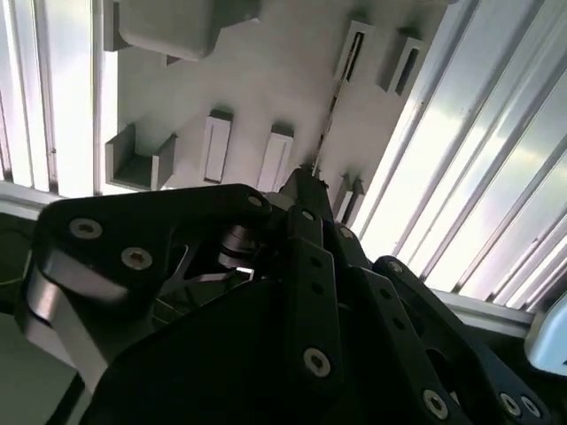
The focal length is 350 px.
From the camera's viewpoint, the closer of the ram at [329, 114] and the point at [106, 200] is the point at [106, 200].
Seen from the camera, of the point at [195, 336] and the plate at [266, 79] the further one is the plate at [266, 79].
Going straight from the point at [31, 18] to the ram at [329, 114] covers 0.220 metres.
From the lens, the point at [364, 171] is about 0.283 metres away.
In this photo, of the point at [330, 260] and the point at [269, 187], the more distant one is the point at [269, 187].
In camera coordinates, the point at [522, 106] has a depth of 0.258 metres.
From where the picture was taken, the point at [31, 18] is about 0.242 metres away.
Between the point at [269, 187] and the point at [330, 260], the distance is 0.188 metres.
